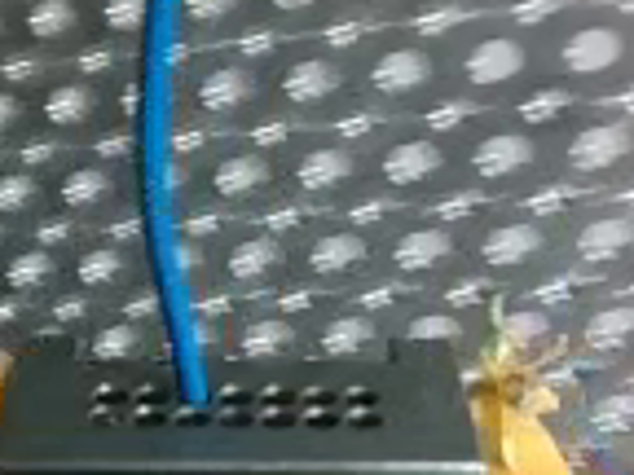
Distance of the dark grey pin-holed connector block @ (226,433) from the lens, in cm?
11.8 centimetres
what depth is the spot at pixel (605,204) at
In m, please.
0.289 metres
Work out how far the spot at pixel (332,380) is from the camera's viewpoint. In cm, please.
12.6 centimetres
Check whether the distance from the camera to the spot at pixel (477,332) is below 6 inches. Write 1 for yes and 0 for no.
0
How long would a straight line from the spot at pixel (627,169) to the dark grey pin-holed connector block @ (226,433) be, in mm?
186 millimetres
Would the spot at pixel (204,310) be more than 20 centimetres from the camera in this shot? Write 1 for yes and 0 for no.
1
